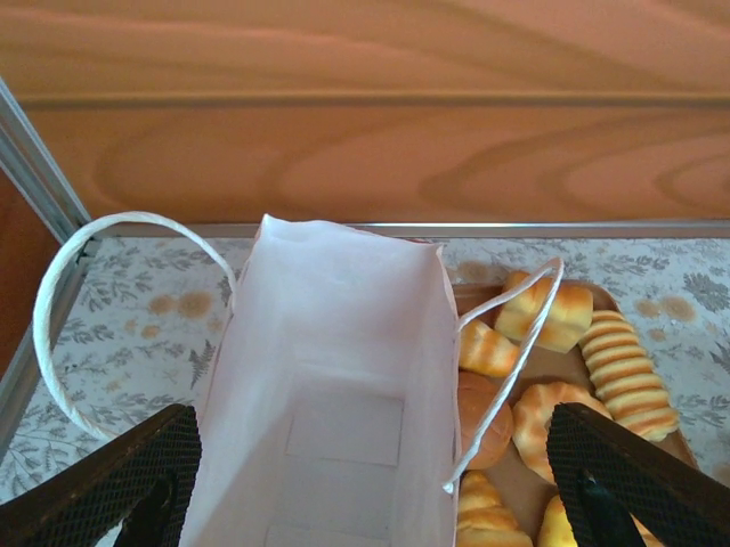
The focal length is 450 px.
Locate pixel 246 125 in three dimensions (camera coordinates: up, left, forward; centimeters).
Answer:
(17.7, 14.3, 53.5)

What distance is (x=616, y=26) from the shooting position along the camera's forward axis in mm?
460

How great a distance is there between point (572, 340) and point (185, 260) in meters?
0.485

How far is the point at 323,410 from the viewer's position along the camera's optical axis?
0.465 metres

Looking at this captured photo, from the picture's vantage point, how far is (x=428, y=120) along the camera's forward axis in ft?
1.770

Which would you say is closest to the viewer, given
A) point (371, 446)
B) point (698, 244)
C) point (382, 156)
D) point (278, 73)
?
point (371, 446)

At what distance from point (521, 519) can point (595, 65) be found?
48.0 centimetres

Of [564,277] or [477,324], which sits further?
[564,277]

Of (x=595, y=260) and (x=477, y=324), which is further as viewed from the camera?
(x=595, y=260)

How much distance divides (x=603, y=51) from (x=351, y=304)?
0.405m

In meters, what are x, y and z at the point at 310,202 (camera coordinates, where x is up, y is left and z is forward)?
(0.099, 0.077, 0.631)

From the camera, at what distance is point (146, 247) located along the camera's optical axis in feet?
1.963

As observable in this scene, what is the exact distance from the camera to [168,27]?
0.443m

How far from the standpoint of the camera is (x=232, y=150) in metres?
0.562

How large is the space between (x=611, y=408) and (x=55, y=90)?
688 millimetres

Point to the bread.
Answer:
(551, 321)

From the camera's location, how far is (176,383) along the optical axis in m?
0.482

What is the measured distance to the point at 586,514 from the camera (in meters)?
0.080

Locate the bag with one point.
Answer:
[331,376]
